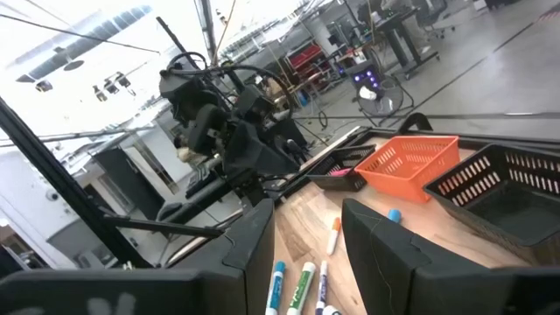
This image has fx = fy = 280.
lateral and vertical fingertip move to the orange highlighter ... 8 centimeters to the right / 23 centimeters down.
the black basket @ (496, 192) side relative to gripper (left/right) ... Right.
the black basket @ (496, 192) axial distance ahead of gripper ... 23 centimeters.
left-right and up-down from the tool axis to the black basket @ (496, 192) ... 26 centimeters to the right / 11 centimeters down.
